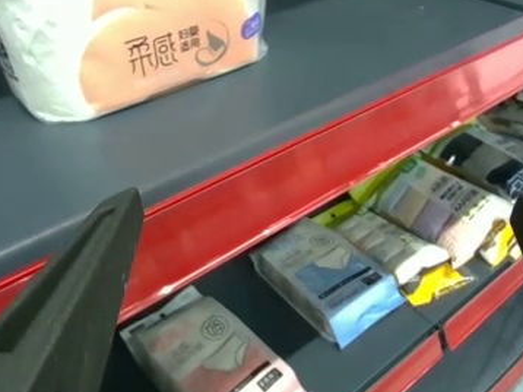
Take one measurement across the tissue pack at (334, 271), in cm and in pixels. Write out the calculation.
Real span ≈ 12.9 cm
Edge pixels: (296, 310), (357, 249)
Apparent span = √((357 − 296)² + (310 − 249)²) = 86 px
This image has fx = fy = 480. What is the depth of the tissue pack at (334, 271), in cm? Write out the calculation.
Distance = focal length × real span ÷ apparent span = 480 × 12.9 ÷ 86 = 72.0 cm
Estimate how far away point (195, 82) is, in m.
0.296
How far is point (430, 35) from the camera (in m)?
0.344
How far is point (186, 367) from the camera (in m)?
0.599
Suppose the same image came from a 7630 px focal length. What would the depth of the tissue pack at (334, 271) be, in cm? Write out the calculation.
Distance = focal length × real span ÷ apparent span = 7630 × 12.9 ÷ 86 = 1144.5 cm
